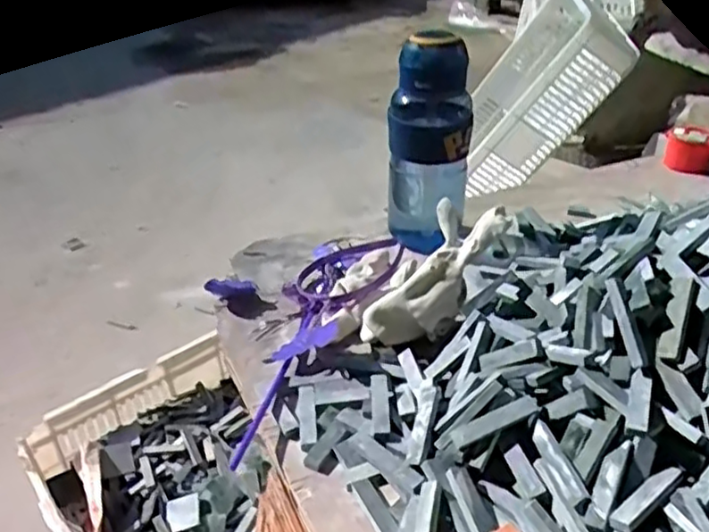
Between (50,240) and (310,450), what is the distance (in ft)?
2.528

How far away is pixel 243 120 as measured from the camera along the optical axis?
1029 mm

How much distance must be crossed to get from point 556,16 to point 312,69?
0.486 meters

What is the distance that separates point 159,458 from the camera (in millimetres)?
955

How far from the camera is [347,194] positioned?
1399mm

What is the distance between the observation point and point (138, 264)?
1.186m

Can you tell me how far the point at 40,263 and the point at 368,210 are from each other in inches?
25.76

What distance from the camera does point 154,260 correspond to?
3.962 feet

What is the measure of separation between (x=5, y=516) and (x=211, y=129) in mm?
575

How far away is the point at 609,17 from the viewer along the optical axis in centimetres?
127.1

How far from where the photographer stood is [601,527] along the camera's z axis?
40.5 cm

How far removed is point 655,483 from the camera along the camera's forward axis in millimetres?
420

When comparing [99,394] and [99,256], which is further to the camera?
[99,256]

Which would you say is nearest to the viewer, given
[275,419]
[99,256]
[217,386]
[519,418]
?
[519,418]

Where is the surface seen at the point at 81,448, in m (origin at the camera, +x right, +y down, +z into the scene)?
(-0.376, 0.252, 0.937)

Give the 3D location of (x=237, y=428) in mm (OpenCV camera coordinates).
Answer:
(-172, 237, 994)

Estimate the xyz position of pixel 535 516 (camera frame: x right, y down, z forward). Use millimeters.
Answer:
(111, 154, 418)

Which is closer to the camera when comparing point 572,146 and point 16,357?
point 16,357

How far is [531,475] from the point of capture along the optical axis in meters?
0.443

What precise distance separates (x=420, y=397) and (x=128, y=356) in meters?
0.757

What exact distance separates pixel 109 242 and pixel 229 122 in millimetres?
347

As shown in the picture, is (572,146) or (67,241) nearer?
(67,241)

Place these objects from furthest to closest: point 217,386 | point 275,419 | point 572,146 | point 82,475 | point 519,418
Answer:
point 572,146 > point 217,386 > point 82,475 > point 275,419 > point 519,418
